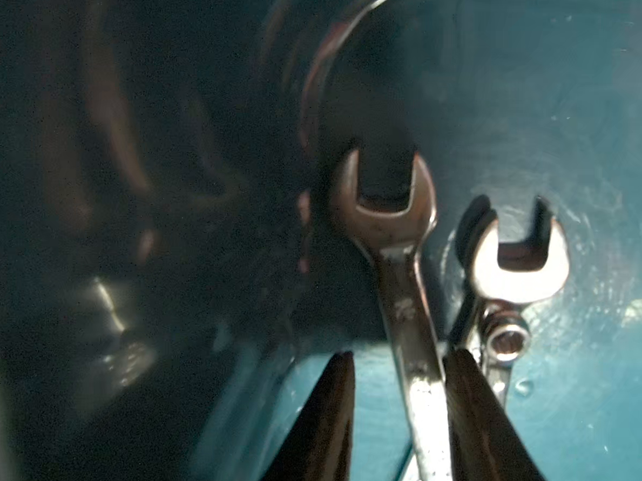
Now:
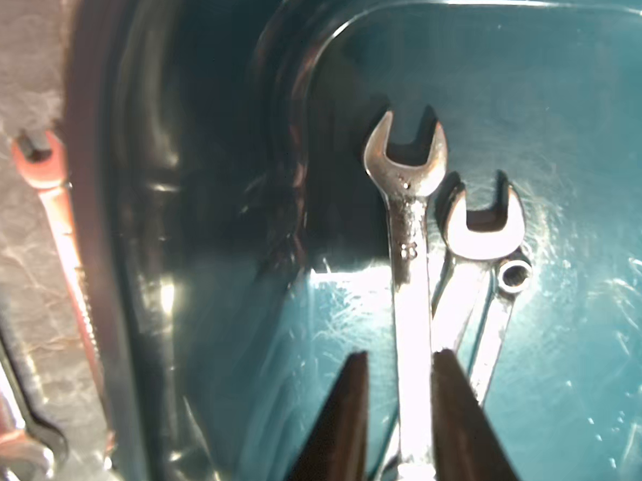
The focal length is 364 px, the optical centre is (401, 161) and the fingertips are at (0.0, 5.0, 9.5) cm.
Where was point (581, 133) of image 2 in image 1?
out of view
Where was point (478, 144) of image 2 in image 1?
[529, 163]
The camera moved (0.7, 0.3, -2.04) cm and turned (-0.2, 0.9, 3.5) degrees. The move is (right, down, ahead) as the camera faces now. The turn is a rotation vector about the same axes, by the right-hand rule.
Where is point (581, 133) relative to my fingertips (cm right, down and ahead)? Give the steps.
Same point in image 1: out of view, so can't triangulate
Depth ~ 11.3 cm
Right of the camera = (x - centre x) * depth / focal length = (581 - 401) * 11.3 / 364 = 5.6 cm
Down from the camera = (y - centre y) * depth / focal length = (133 - 161) * 11.3 / 364 = -0.9 cm
Offset = (right, down, depth) - fingertips = (5.6, -0.9, 11.3) - (0.0, 5.0, 9.5) = (5.6, -5.9, 1.8) cm
Would the fingertips close on that exact spot? no
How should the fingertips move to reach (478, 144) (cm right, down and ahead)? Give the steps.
Same point in image 1: (529, 163)
Lens distortion: small
Without the rotation = (529, 163) rotated by (0.2, -0.9, -3.5) degrees = (522, 154)
Parallax in x = 522 - 478 = 44 px
Pixels from centre = 522 - 401 = 121 px
Depth = (focal length * move right - pixels from centre * move ahead) / parallax = (364 * 0.7 - 121 * (-2.04)) / 44 = (254.8 - (-246.84)) / 44 = 501.64 / 44 = 11.4 cm
Right of the camera = (x - centre x) * depth / focal length = (478 - 401) * 11.4 / 364 = 2.4 cm
Down from the camera = (y - centre y) * depth / focal length = (144 - 161) * 11.4 / 364 = -0.5 cm
Offset = (right, down, depth) - fingertips = (2.4, -0.5, 11.4) - (0.0, 5.0, 9.5) = (2.4, -5.5, 1.9) cm
Would the fingertips close on that exact spot? no
